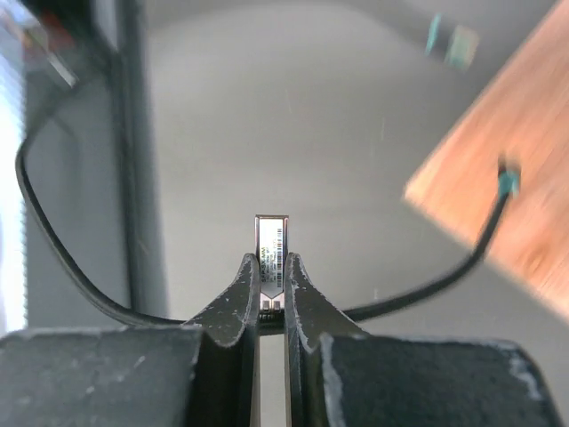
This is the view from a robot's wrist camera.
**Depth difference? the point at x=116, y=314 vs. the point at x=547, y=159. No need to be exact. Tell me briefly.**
2 inches more distance.

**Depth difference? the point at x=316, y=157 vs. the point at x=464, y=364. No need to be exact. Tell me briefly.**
12 inches more distance.

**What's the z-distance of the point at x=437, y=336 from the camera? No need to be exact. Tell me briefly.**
I'd say 12 inches.

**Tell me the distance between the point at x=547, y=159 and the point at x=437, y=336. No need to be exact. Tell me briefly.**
Around 7 inches.

